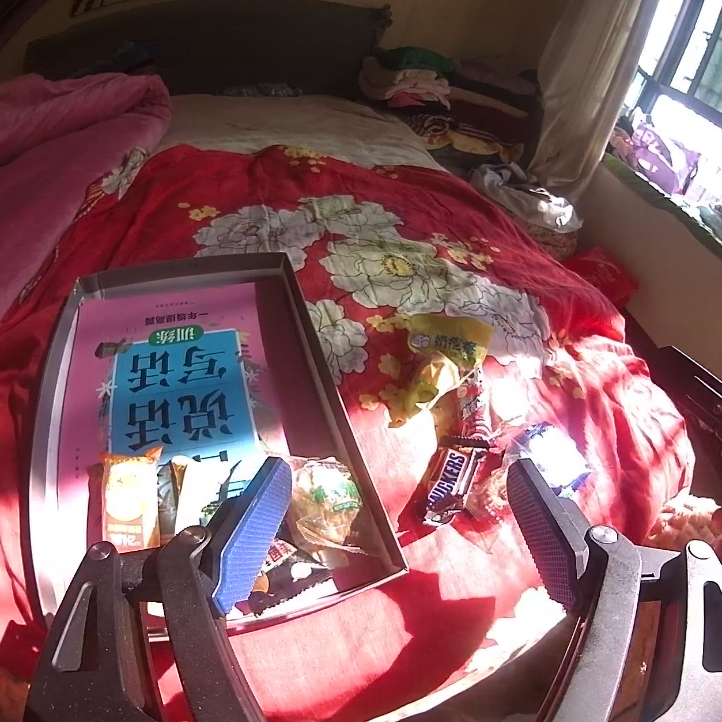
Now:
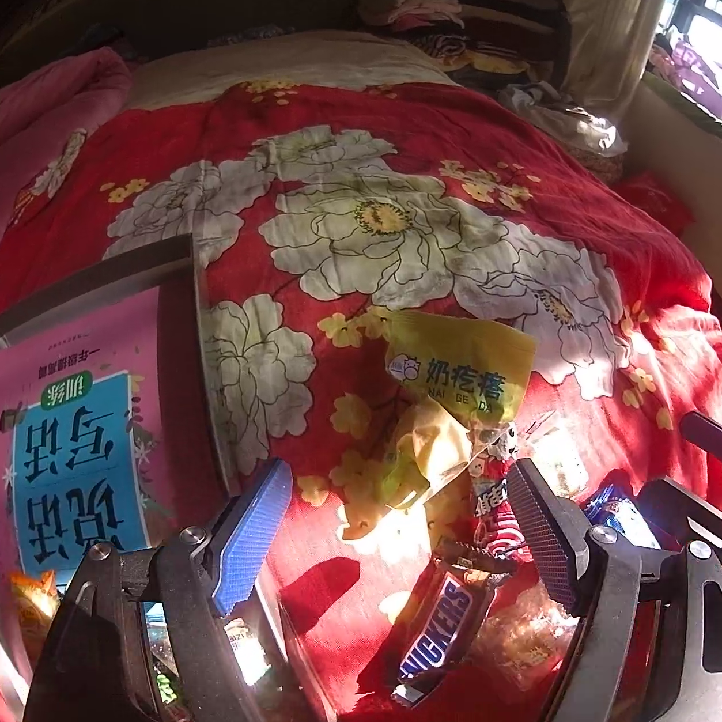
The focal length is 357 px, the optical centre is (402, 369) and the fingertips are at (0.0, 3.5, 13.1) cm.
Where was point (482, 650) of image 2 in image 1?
[472, 497]
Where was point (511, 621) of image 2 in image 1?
[489, 477]
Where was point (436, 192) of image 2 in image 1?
[431, 253]
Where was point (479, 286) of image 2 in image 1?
[459, 308]
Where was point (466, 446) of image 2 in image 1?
[457, 378]
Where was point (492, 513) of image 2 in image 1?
[472, 416]
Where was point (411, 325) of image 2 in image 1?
[424, 319]
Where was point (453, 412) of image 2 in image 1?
[450, 358]
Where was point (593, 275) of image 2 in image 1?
[530, 310]
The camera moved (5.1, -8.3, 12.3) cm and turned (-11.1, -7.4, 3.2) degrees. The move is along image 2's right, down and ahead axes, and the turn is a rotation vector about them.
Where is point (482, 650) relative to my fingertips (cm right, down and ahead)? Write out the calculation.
Match in image 1: (472, 497)
Lens distortion: too large to triangulate
Estimated depth: about 11.9 cm
Right of the camera: about 3.6 cm
Down from the camera: about 12.5 cm
From the fingertips = (right, down, depth) - fingertips = (3.6, 12.5, 11.9) - (0.0, 3.5, 13.1) = (3.6, 9.0, -1.2) cm
Between the fingers? no
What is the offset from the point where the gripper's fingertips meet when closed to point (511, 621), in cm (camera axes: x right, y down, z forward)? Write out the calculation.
Match in image 1: (489, 477)
Lens distortion: too large to triangulate
Estimated depth: about 12.1 cm
Right of the camera: about 4.7 cm
Down from the camera: about 10.9 cm
From the fingertips = (right, down, depth) - fingertips = (4.7, 10.9, 12.1) - (0.0, 3.5, 13.1) = (4.7, 7.4, -1.0) cm
Between the fingers? no
